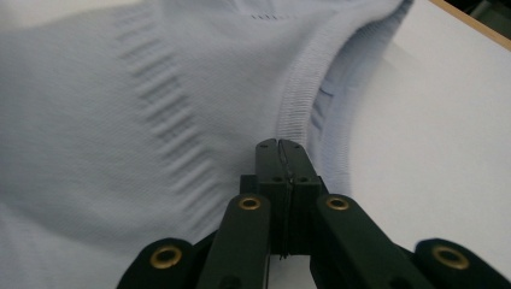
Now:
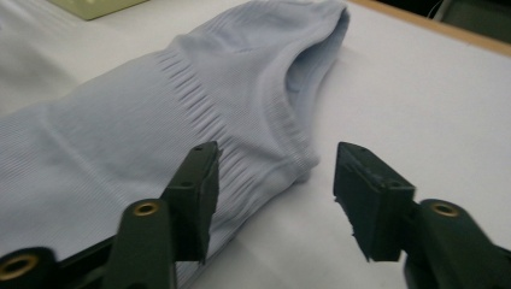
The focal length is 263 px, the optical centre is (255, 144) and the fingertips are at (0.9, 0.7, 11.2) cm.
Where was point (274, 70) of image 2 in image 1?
[311, 52]
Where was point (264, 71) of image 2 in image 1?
[295, 52]
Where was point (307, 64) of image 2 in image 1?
[349, 54]
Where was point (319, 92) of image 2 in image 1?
[359, 100]
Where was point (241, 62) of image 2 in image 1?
[258, 33]
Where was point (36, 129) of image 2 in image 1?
out of view
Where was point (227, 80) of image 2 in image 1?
[231, 60]
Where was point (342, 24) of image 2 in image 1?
[404, 5]
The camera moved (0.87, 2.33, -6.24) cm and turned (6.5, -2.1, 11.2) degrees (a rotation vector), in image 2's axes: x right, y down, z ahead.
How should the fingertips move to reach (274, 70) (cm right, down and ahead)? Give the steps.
Same point in image 1: (311, 52)
Lens distortion: small
Corrected for the turn = (311, 52) rotated by (-6.5, 2.1, -11.2) degrees = (303, 74)
Disparity in x = 303 − 274 = 29 px
Pixels from centre = 303 − 255 = 48 px
Depth = (focal length × move right − pixels from centre × move ahead) / disparity = (263 × 0.87 − 48 × (-6.24)) / 29 = (228.81 − (-299.52)) / 29 = 528.33 / 29 = 18.2 cm
Right of the camera = (x − centre x) × depth / focal length = (274 − 255) × 18.2 / 263 = 1.3 cm
Down from the camera = (y − centre y) × depth / focal length = (70 − 144) × 18.2 / 263 = -5.1 cm
Offset = (right, down, depth) − fingertips = (1.3, -5.1, 18.2) − (0.9, 0.7, 11.2) = (0.4, -5.8, 7.0) cm
If I closed now, would that point be between the fingertips? no
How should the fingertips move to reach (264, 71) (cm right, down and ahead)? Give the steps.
Same point in image 1: (295, 52)
Lens distortion: small
Corrected for the turn = (295, 52) rotated by (-6.5, 2.1, -11.2) degrees = (288, 77)
Disparity in x = 288 − 264 = 24 px
Pixels from centre = 288 − 255 = 33 px
Depth = (focal length × move right − pixels from centre × move ahead) / disparity = (263 × 0.87 − 33 × (-6.24)) / 24 = (228.81 − (-205.92)) / 24 = 434.73 / 24 = 18.1 cm
Right of the camera = (x − centre x) × depth / focal length = (264 − 255) × 18.1 / 263 = 0.6 cm
Down from the camera = (y − centre y) × depth / focal length = (71 − 144) × 18.1 / 263 = -5.0 cm
Offset = (right, down, depth) − fingertips = (0.6, -5.0, 18.1) − (0.9, 0.7, 11.2) = (-0.3, -5.7, 6.9) cm
If I closed now, would that point be between the fingertips? no
